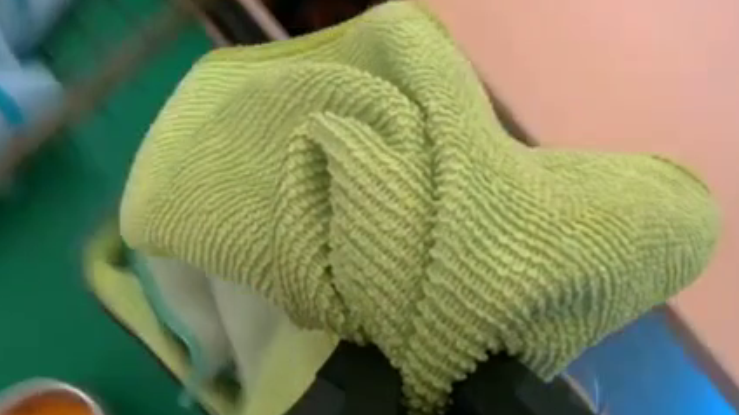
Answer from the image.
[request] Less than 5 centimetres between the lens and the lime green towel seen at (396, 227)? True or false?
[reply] false
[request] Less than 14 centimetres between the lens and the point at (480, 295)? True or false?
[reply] true
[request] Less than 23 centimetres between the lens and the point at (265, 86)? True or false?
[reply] true
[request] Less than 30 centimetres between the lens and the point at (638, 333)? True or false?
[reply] false
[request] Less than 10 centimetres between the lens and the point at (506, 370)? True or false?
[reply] true
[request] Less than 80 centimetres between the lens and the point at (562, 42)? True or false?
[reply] true
